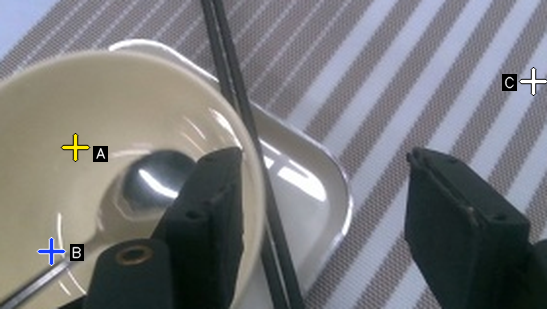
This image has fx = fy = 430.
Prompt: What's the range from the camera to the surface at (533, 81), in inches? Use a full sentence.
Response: The surface at (533, 81) has a depth from the camera of 8.8 inches.

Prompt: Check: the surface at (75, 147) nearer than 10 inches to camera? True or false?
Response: True

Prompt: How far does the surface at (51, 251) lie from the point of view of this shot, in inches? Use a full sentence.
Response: As far as I can tell, the surface at (51, 251) is 7.5 inches from the camera.

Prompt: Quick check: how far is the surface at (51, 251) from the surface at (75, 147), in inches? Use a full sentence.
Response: The distance from the surface at (51, 251) to the surface at (75, 147) is 1.9 inches.

